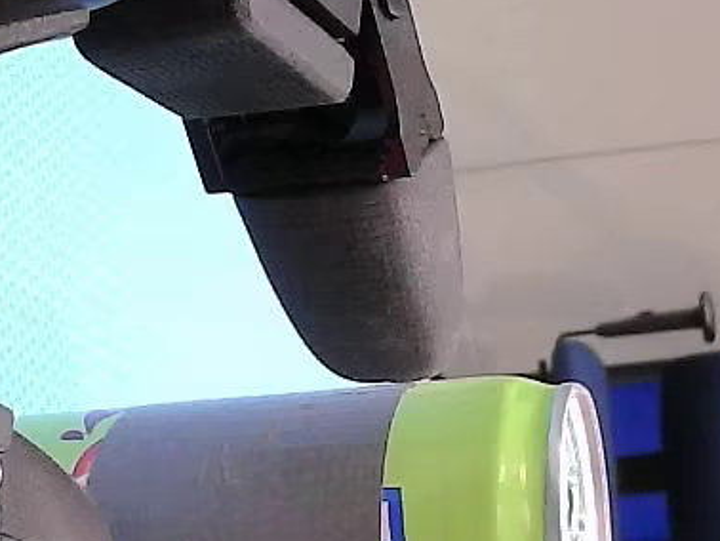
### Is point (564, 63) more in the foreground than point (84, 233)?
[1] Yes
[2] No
2

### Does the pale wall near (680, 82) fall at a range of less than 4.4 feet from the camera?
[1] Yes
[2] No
2

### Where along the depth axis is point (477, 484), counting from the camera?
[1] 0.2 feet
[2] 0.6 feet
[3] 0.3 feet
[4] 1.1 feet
2

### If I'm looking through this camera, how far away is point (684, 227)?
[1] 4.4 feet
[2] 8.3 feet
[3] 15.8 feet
2

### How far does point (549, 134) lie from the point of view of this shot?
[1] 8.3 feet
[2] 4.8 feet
1

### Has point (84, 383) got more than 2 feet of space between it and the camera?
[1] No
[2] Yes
1

